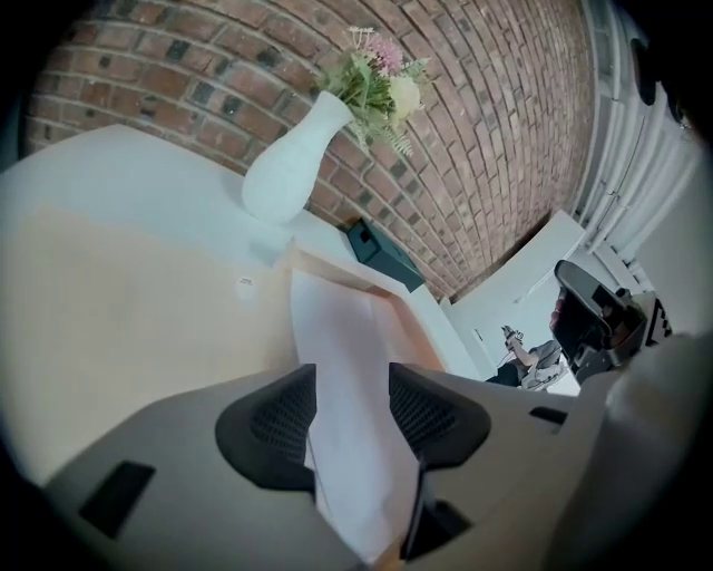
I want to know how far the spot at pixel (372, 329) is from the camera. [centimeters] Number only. 24
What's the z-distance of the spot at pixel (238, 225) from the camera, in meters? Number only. 0.19
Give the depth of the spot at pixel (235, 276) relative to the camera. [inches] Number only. 6
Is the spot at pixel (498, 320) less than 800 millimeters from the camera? No
